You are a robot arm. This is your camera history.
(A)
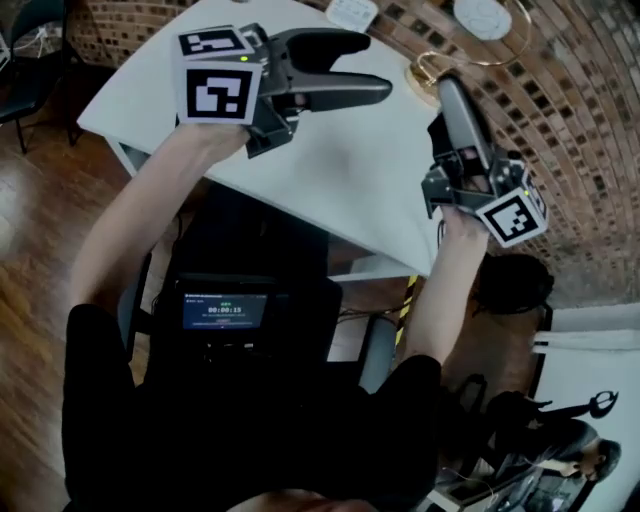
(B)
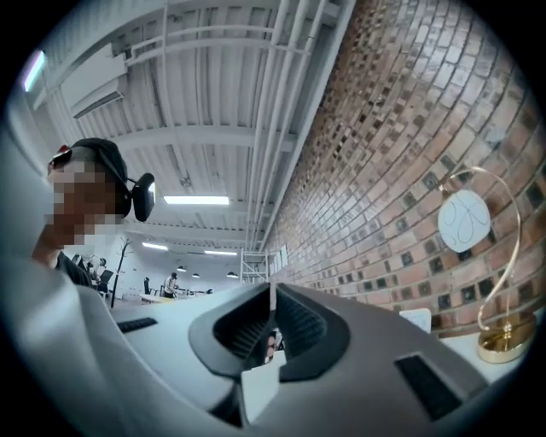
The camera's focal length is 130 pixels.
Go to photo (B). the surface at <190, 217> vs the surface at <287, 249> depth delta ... 6 ft
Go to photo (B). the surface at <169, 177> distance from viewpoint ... 7 ft
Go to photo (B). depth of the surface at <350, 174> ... 2 ft
